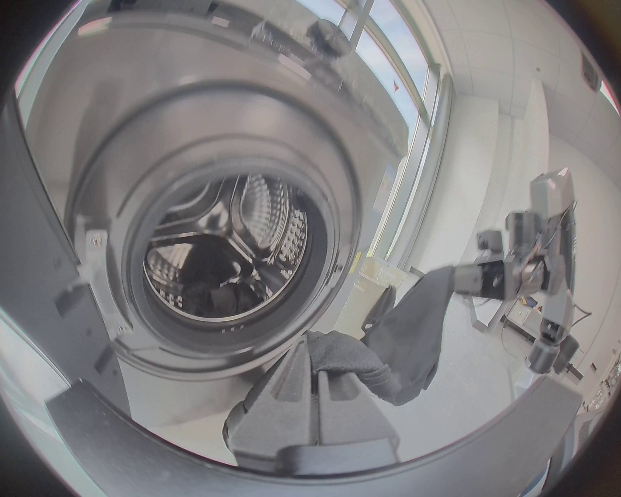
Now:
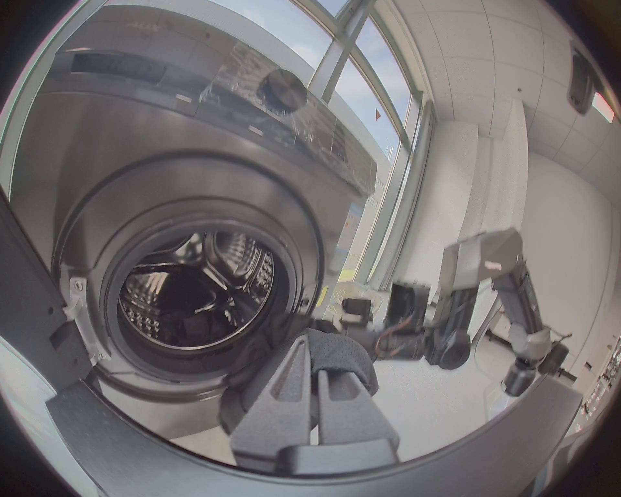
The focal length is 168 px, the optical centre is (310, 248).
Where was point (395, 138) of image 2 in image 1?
[414, 112]
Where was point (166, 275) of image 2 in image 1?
[189, 247]
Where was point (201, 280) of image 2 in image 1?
[226, 251]
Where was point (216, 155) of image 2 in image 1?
[263, 90]
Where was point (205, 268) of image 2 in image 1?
[230, 238]
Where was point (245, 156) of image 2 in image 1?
[292, 94]
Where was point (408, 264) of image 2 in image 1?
[426, 243]
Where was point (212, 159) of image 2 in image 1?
[258, 94]
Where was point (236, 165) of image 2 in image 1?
[282, 104]
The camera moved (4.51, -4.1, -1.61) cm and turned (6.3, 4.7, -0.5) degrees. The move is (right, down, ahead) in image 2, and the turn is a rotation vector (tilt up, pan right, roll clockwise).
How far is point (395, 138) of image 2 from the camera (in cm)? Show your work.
Match in image 1: (414, 112)
Lens distortion: too large to triangulate
Depth by eye ≈ 165.5 cm
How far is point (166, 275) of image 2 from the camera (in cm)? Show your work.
Match in image 1: (189, 247)
Lens distortion: too large to triangulate
Depth by eye ≈ 38.6 cm
